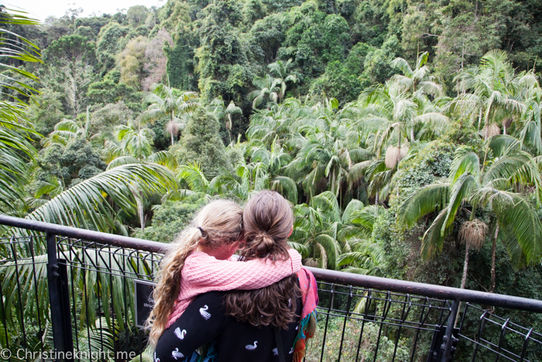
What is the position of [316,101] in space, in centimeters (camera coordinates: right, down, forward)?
(359, -625, 2759)

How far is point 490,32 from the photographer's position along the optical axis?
19.5 meters

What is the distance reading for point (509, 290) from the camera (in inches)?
335

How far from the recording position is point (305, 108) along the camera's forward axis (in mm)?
24094

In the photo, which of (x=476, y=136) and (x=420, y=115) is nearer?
(x=476, y=136)

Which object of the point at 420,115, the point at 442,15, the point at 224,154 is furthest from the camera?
the point at 442,15

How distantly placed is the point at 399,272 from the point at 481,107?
5.20 m

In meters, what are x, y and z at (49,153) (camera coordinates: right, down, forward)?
(-8.87, -1.12, 13.98)

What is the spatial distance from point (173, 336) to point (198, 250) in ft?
1.02

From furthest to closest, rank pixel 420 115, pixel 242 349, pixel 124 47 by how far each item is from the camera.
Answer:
1. pixel 124 47
2. pixel 420 115
3. pixel 242 349

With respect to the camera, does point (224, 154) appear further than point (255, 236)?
Yes

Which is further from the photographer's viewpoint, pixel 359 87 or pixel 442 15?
pixel 359 87

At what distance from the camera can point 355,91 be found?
2705cm

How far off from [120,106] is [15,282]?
75.1 feet

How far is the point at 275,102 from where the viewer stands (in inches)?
1087

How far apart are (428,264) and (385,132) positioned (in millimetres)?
6000

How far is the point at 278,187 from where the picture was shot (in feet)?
54.1

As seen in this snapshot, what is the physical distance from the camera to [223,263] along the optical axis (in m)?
1.23

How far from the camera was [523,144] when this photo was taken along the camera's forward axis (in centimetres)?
1091

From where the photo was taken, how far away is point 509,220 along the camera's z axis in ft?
24.2

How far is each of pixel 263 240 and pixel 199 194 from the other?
436 inches

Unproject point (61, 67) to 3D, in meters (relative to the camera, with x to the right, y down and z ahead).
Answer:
(-20.05, -10.90, 33.38)

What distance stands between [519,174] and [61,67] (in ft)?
124
